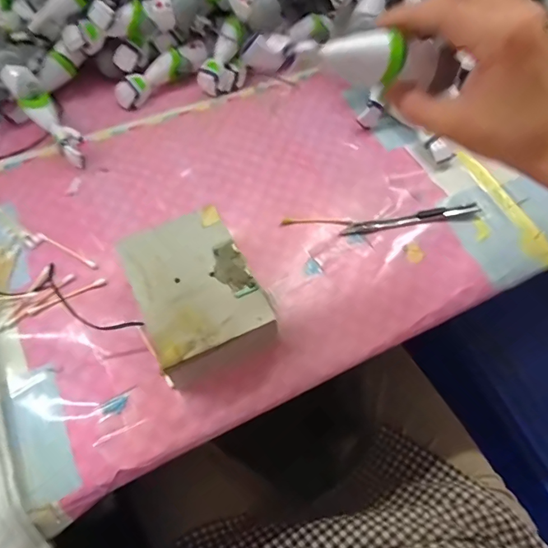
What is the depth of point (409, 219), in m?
0.424
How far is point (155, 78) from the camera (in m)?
0.498
